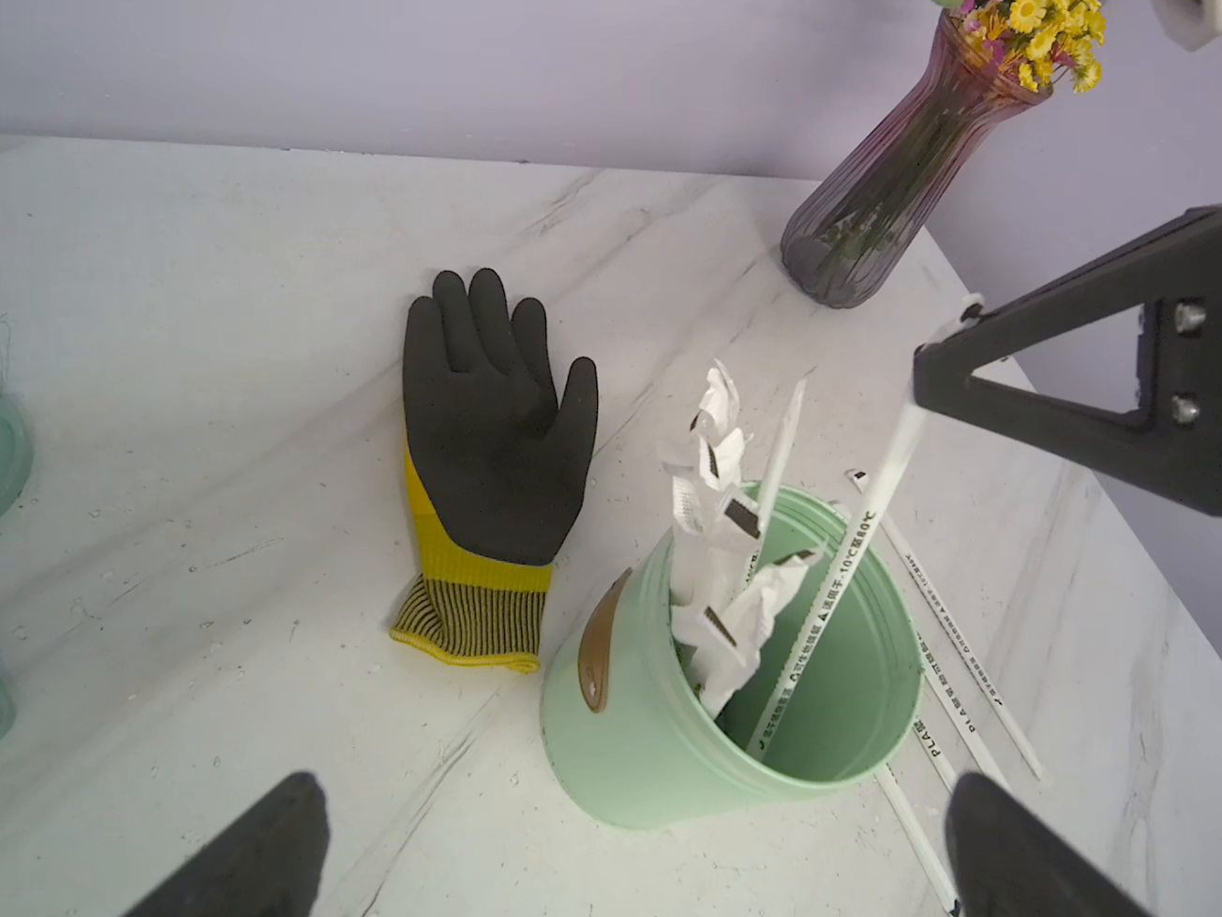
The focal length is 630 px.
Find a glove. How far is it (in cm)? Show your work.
Position in the image: (500, 442)
Endpoints: (486, 665), (504, 292)
Apparent size = sqrt((504 - 486)**2 + (665 - 292)**2) = 373 px
Actual size ~ 22.2 cm
Depth = focal length * actual size / apparent size = 630 * 22.2 / 373 = 37.5 cm
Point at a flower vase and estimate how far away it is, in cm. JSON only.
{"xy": [850, 231], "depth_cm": 54.5}
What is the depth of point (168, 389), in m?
0.328
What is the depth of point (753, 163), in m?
0.662
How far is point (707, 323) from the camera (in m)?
0.519
